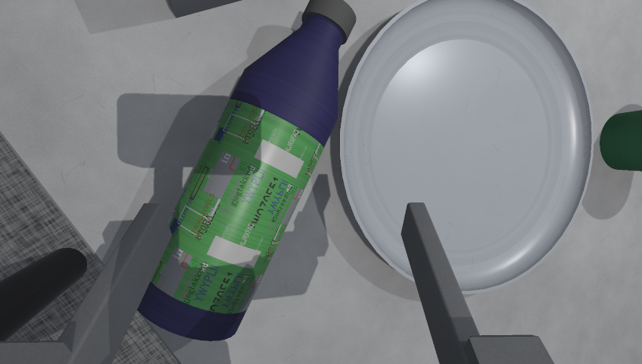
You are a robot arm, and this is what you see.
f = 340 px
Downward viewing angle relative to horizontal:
73 deg
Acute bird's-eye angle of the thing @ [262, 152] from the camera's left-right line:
64 deg
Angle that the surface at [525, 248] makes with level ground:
26 deg
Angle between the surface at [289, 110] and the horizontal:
1 deg
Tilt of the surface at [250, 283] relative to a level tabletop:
48 deg
